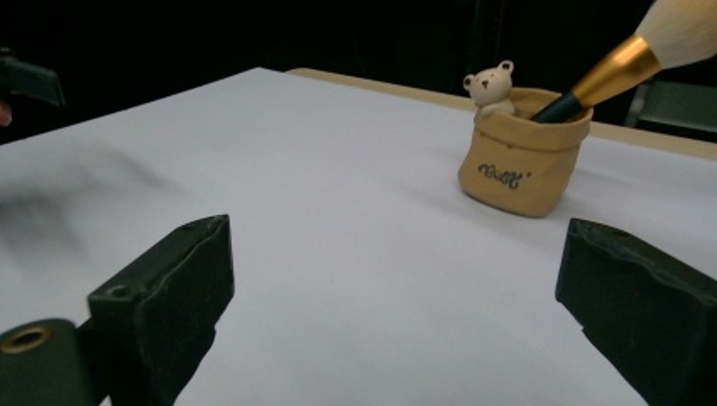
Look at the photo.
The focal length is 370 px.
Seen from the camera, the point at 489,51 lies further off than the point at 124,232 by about one hundred forty-five centimetres.
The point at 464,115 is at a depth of forty-four centimetres.
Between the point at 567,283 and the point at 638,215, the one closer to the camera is the point at 567,283.
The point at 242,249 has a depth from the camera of twenty-seven centimetres.
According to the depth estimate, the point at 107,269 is twenty-six centimetres from the camera.
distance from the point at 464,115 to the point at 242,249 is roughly thirty-one centimetres
